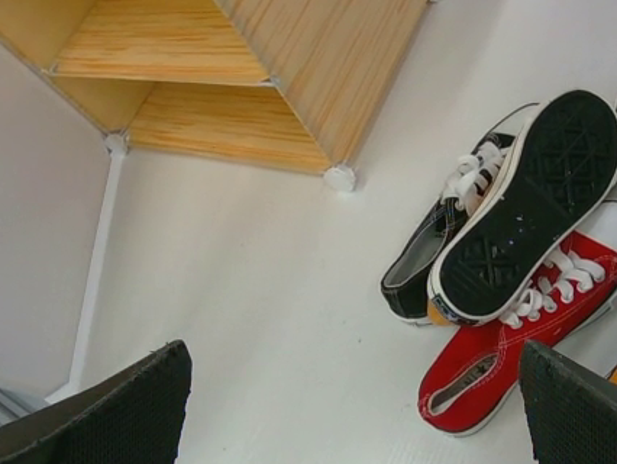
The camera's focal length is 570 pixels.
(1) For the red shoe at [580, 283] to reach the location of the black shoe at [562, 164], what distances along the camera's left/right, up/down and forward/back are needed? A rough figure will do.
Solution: 0 inches left / 4 inches up / 1 inch forward
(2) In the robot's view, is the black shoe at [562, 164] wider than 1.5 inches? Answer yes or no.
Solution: yes
